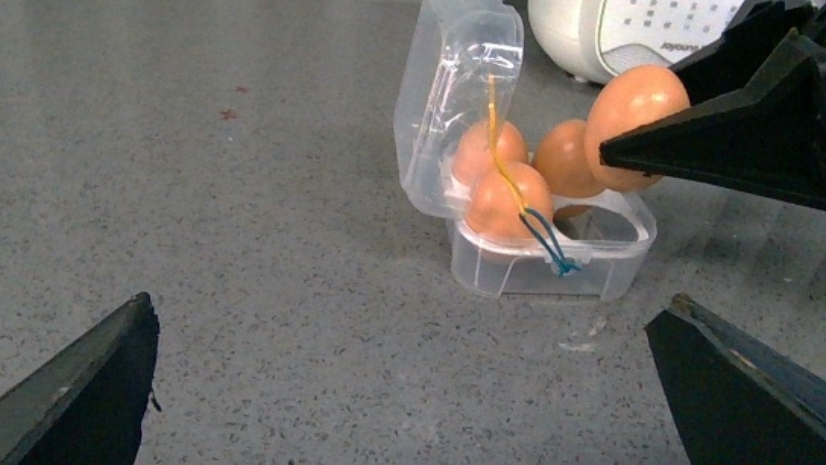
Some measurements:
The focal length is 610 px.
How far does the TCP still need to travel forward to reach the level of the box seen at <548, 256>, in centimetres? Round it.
roughly 16 cm
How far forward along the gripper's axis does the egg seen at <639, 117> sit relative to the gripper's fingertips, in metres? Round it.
roughly 0.15 m
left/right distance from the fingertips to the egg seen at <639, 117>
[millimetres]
right: 112 mm
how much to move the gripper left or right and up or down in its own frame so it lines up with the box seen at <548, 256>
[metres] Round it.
right: 0.09 m / down: 0.10 m
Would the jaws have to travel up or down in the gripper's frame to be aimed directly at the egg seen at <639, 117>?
down
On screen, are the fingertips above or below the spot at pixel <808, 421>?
above
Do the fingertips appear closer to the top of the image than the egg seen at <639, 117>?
no
